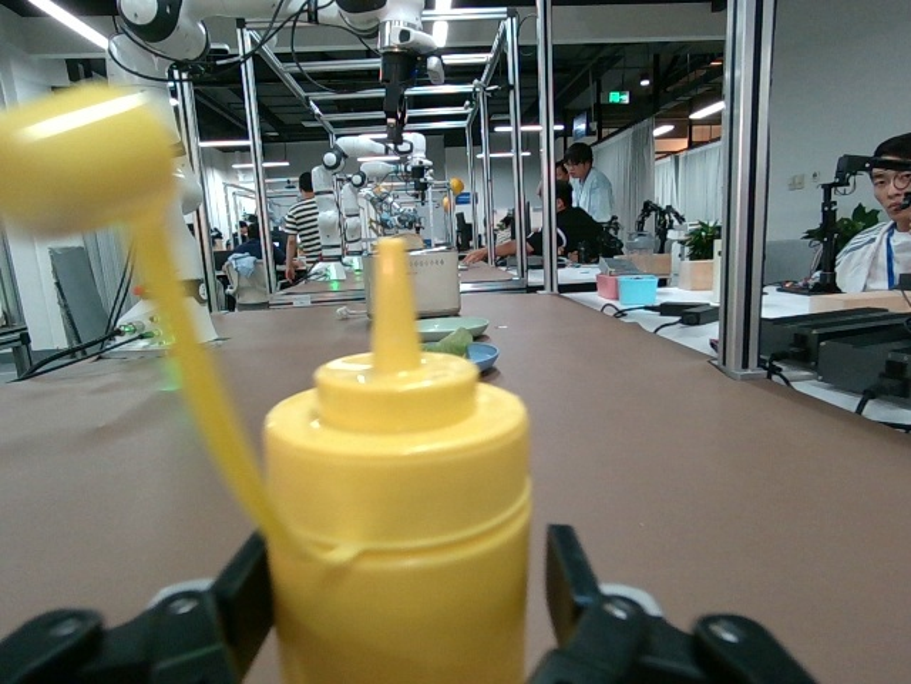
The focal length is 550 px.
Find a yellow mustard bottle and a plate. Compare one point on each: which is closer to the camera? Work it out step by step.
Yellow mustard bottle: pixel (396, 462), depth ≈ 10.0 cm
Plate: pixel (432, 328), depth ≈ 116.8 cm
Compare the depths: 10.0 < 116.8
Closer to the camera: yellow mustard bottle
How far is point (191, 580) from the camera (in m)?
0.345
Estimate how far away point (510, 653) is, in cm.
12.0
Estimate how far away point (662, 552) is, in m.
0.350
